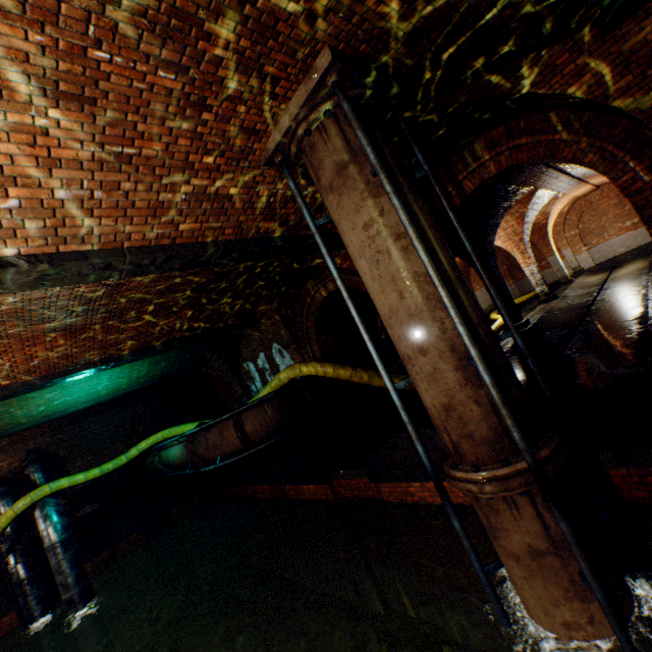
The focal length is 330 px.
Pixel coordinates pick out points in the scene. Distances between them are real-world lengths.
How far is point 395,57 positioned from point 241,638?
51.8 feet

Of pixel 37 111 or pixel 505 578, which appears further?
pixel 505 578

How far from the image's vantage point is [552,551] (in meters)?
3.04

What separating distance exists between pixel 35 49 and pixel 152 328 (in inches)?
252

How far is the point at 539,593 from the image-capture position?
314 cm

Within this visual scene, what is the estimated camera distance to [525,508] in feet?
10.2

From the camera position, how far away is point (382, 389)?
502 inches

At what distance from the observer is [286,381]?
9.88 metres

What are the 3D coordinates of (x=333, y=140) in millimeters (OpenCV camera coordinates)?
(82, -2005, 3516)

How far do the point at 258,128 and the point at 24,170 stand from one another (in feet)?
7.06

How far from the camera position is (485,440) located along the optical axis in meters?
3.18

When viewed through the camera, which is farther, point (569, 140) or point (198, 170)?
point (569, 140)

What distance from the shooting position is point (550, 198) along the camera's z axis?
599 inches

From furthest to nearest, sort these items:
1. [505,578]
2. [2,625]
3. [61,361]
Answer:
[2,625], [61,361], [505,578]

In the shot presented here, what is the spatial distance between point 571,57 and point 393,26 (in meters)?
2.93

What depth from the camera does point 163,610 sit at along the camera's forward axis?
41.0 ft

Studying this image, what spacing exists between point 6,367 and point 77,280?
3939 millimetres

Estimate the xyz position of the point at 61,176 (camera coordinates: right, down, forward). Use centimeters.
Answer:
(-237, -134, 293)

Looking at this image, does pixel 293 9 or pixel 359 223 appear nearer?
pixel 293 9

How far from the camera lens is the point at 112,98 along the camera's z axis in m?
2.61

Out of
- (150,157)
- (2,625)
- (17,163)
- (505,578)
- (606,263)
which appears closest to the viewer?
(17,163)

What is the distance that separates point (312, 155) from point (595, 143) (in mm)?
4642

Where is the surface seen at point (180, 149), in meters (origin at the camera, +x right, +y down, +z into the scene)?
(-1.48, -1.80, 3.32)
